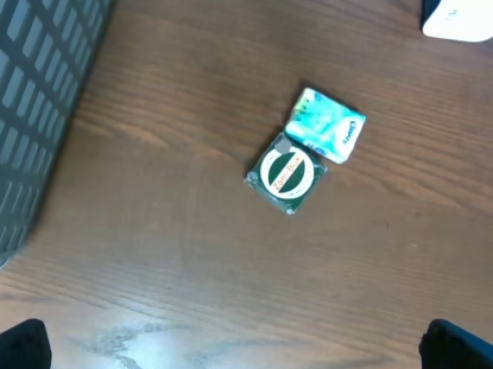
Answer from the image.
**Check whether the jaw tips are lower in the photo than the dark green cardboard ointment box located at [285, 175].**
Yes.

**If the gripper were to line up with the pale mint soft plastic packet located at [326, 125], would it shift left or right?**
Right.

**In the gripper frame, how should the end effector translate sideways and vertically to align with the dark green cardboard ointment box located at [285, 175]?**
5.5 centimeters to the right, then 7.4 centimeters down.

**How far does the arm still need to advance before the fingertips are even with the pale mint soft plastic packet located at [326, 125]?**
32.7 centimeters.

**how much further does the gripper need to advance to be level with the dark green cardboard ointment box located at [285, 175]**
30.4 centimeters.

